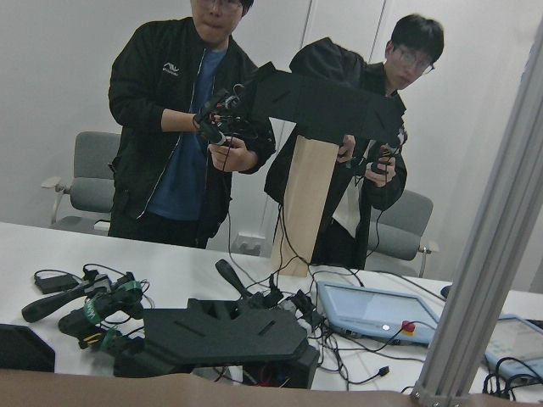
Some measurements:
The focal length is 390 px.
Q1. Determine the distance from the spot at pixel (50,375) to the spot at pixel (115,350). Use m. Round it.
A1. 0.13

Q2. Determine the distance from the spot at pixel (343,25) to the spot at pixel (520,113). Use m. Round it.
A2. 2.16

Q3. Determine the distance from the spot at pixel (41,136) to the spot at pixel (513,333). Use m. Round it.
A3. 2.41

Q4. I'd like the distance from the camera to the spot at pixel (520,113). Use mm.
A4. 448

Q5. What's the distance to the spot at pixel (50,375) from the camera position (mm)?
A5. 464

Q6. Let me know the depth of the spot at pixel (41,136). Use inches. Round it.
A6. 88

